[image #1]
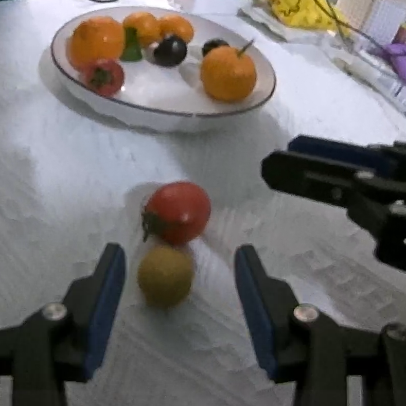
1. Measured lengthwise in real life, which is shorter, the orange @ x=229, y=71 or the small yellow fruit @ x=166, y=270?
The small yellow fruit.
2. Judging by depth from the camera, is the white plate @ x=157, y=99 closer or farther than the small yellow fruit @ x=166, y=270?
Farther.
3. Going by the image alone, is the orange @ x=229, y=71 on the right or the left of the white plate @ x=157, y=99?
Right.
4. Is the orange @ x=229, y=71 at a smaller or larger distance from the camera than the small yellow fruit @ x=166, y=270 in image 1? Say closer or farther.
Farther.
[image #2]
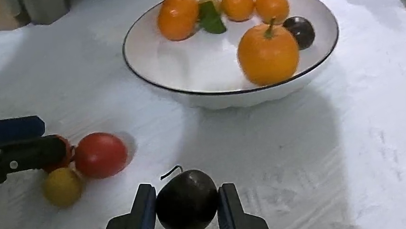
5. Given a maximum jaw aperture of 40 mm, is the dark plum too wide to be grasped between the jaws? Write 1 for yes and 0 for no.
0
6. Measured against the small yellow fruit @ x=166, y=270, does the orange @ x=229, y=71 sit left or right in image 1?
Right.
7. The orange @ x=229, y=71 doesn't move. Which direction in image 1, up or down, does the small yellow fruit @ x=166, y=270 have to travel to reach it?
Up.
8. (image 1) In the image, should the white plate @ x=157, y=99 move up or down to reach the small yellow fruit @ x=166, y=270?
Down.
